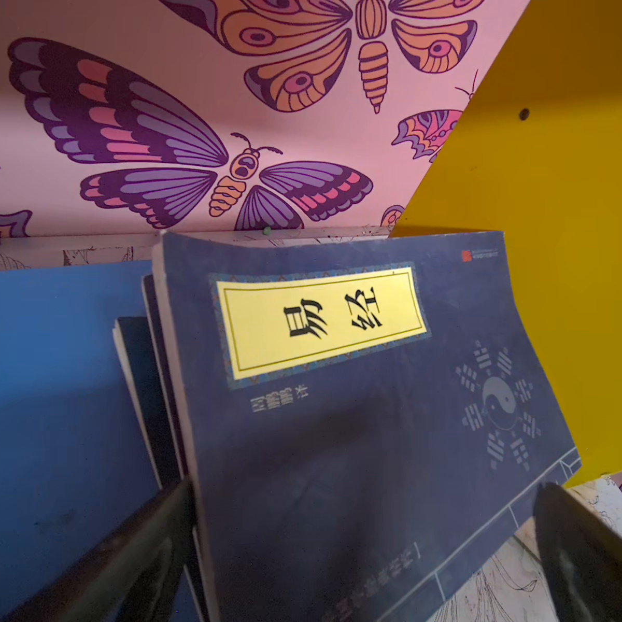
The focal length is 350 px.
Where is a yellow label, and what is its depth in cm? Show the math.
Position in the image: (290, 322)
Edges: (315, 278), (330, 357)
Size in the image = √((330 - 315)² + (357 - 278)²) = 80 px
Actual size ≈ 3.0 cm
Depth = focal length × actual size / size in the image = 350 × 3.0 / 80 = 13.1 cm
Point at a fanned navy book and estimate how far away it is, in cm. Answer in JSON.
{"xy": [377, 437], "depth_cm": 13.0}
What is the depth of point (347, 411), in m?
0.128
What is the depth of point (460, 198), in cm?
22.6
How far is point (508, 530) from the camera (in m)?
0.148
